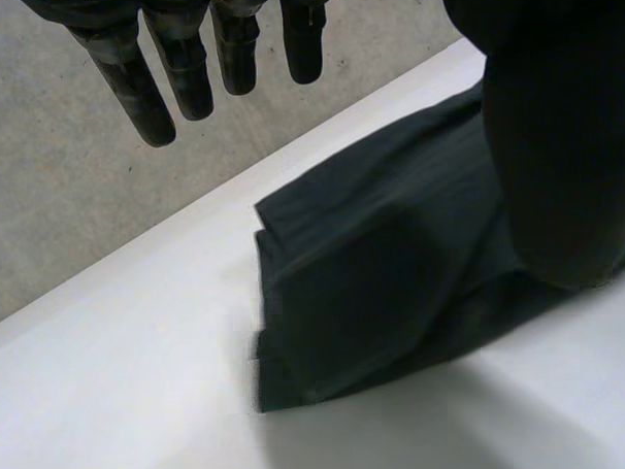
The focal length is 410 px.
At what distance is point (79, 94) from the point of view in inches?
23.89

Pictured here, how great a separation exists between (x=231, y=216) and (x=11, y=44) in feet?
1.277

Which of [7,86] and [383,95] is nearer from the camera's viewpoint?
[7,86]

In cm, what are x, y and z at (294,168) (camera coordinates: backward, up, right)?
(-61.8, 10.1, -2.7)

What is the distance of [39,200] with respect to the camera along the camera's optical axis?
622mm

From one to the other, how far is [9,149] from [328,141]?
18.62 inches

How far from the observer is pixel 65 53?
1.929ft

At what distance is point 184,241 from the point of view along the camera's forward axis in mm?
561

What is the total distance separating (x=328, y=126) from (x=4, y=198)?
20.50 inches

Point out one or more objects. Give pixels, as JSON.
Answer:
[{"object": "shorts", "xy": [377, 283]}]

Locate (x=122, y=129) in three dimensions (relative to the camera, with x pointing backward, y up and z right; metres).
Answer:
(-0.639, 0.166, -0.301)

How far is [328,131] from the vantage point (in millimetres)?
695

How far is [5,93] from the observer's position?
0.574 metres

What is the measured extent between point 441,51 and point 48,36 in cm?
68.8

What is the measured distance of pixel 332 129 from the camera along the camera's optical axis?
27.46 inches

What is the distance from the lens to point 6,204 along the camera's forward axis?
23.91 inches
